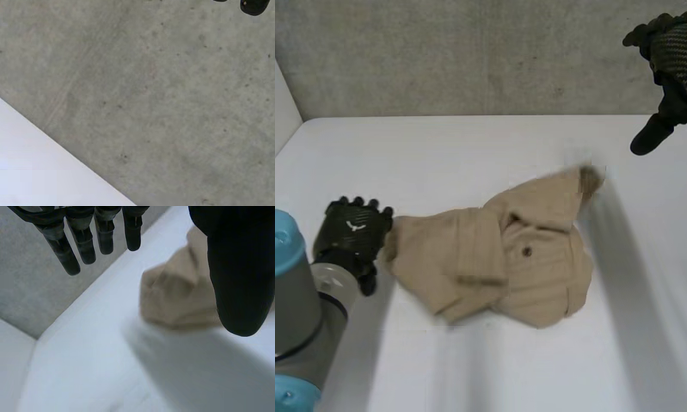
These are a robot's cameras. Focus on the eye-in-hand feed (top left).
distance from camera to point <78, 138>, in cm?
74.5 cm

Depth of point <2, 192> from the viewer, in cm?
49.2 cm

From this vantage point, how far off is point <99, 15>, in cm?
70.5 cm

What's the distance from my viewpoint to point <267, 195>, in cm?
66.4 cm

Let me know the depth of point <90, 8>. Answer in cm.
70.8 cm

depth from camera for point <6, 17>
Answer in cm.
75.7 cm

